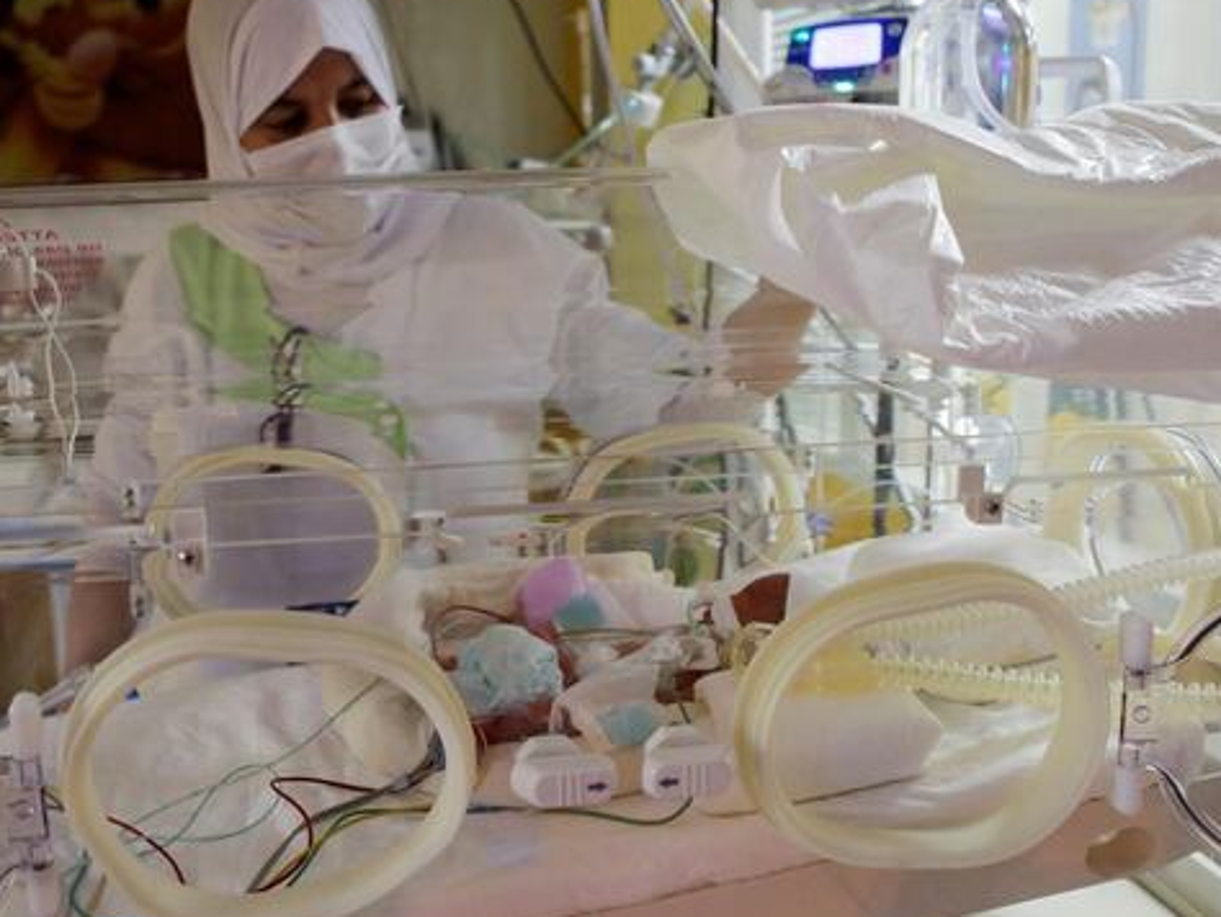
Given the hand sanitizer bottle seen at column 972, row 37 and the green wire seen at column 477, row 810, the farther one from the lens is the hand sanitizer bottle.
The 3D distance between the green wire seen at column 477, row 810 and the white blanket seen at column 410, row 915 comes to 0.078m.
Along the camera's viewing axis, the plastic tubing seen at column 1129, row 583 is 0.915m out.
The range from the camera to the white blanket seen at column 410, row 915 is 0.867m.
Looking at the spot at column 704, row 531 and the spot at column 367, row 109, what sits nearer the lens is the spot at column 704, row 531.
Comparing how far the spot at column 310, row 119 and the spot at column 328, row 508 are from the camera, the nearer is the spot at column 328, row 508.
